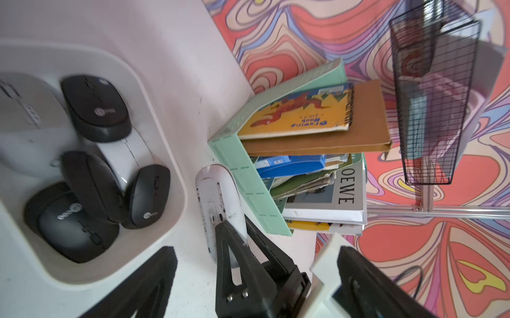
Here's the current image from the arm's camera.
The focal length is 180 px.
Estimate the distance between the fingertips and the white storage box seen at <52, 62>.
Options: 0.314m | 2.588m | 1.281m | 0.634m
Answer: 0.314m
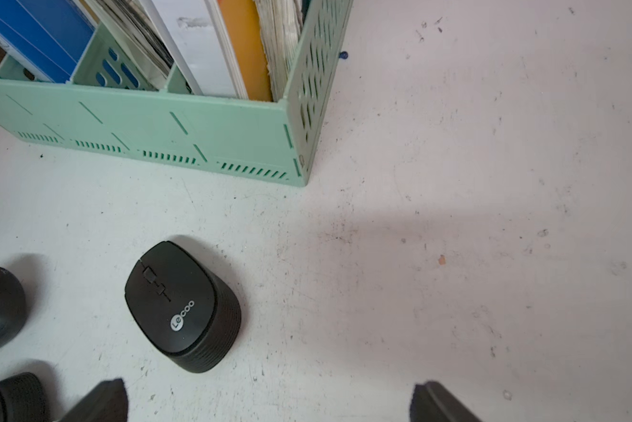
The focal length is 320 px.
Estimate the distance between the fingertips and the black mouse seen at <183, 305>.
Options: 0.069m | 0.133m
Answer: 0.133m
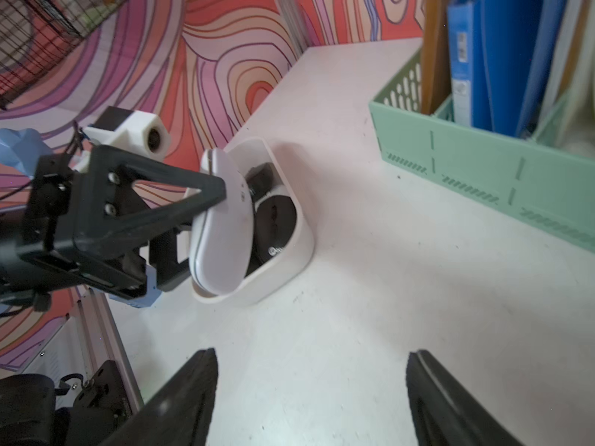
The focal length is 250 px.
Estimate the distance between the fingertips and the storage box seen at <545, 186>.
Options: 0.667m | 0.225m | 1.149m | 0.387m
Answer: 0.225m
